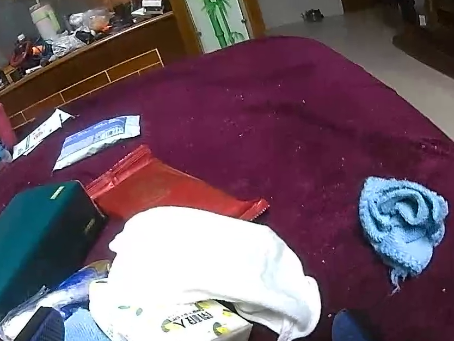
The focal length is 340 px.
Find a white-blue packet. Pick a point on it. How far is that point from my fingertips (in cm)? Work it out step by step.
Where the fingertips would meet: pixel (201, 305), depth ~ 12.9 cm
White-blue packet: pixel (97, 135), depth ~ 44.1 cm
Ahead = object depth - fingertip depth = 44.1 - 12.9 = 31.2 cm
Right of the fingertips ~ -14.1 cm
Down from the fingertips ~ -14.3 cm
Total distance = sqrt(ahead**2 + right**2 + down**2) = sqrt(31.2**2 + (-14.1)**2 + (-14.3)**2) = 37.1 cm
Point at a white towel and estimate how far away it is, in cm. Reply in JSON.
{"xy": [212, 255], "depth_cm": 15.5}
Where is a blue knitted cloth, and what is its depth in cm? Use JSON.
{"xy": [402, 223], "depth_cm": 15.5}
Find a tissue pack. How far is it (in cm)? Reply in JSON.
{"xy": [184, 337], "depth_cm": 13.8}
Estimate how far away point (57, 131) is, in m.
0.58
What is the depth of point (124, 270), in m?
0.16
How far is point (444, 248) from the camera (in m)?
0.16
